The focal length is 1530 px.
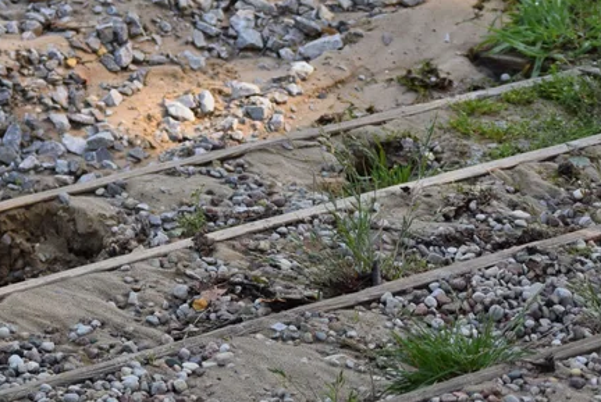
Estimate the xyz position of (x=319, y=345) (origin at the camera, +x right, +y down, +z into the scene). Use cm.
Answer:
(5, 42, 443)

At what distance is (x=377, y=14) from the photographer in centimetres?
703

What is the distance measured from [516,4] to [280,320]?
2.96 m

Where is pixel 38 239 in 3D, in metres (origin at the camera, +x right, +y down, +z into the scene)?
(-0.93, 0.14, 5.40)

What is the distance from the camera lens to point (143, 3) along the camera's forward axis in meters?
6.85

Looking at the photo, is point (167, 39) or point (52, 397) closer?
point (52, 397)

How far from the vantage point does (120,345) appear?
14.9 feet

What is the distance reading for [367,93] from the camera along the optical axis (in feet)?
21.4

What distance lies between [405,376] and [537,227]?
1087 mm

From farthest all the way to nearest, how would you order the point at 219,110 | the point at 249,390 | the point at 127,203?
the point at 219,110 > the point at 127,203 > the point at 249,390

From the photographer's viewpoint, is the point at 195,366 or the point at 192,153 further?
the point at 192,153

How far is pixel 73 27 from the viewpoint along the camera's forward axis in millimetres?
6667

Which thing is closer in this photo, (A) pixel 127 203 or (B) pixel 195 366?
(B) pixel 195 366

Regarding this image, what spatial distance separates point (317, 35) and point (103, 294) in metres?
2.47

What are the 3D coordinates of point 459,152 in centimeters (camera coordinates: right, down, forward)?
(59, -18, 580)

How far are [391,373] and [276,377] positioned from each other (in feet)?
1.05

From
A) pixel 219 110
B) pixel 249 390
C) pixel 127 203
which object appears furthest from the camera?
pixel 219 110

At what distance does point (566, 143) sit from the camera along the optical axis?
5.65 m

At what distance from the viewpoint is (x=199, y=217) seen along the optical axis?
524cm

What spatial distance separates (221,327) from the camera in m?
4.59

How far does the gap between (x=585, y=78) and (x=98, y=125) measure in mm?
1976

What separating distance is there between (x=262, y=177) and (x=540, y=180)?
0.99 meters

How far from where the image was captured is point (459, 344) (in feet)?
13.8
